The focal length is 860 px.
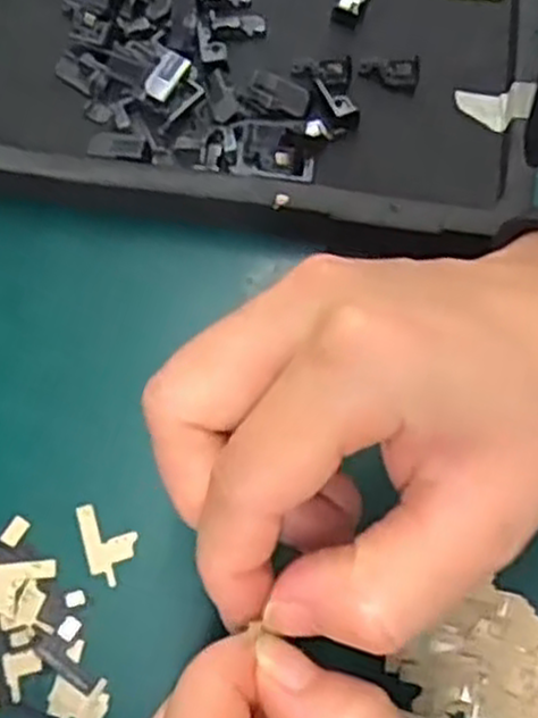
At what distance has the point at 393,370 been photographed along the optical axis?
0.172 meters

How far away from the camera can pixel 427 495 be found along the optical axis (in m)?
0.185

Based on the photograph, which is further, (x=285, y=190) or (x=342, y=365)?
(x=285, y=190)

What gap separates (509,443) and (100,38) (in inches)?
8.84

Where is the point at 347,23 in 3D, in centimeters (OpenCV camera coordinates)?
(3.1, -13.2, 33.2)

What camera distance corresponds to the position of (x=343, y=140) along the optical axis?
0.316 m

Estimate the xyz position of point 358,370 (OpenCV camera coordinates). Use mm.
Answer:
(17, 2, 172)

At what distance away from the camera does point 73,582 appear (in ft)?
0.919

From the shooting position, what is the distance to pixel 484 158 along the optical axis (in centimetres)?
31.8

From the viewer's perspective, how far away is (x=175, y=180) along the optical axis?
30.2 cm

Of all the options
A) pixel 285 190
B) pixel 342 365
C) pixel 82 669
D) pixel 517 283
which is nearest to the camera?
pixel 342 365

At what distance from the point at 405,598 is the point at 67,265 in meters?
0.184

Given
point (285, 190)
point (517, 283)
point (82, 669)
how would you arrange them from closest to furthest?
point (517, 283) < point (82, 669) < point (285, 190)

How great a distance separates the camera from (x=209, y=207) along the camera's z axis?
302 millimetres

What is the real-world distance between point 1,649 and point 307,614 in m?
0.131

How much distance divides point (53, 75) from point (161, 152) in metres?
0.057

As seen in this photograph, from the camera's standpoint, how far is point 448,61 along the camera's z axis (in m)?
0.330

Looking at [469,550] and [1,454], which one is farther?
[1,454]

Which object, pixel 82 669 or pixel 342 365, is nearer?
pixel 342 365

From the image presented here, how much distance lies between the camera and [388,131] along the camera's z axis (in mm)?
321

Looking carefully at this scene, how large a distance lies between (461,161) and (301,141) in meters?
0.060

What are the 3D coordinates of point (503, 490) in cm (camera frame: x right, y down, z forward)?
(4.8, 2.6, 18.4)

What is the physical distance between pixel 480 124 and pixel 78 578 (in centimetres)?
21.6
